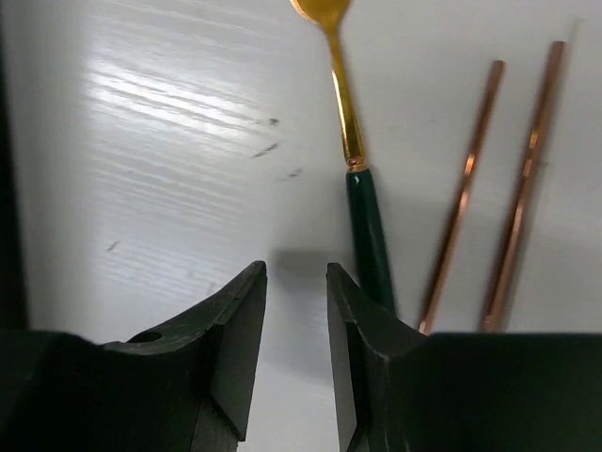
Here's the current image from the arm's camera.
Operator: What lateral offset separates the spoon at (326, 13) from the gripper's fingertips? A rough figure will do. Reply in plain English.
Robot: Just about 1 centimeter to the right.
Operator: Is the spoon at (326, 13) beyond where the jaws end up after a 3 centimeters advance along their pointing direction? Return a boolean.
Robot: true
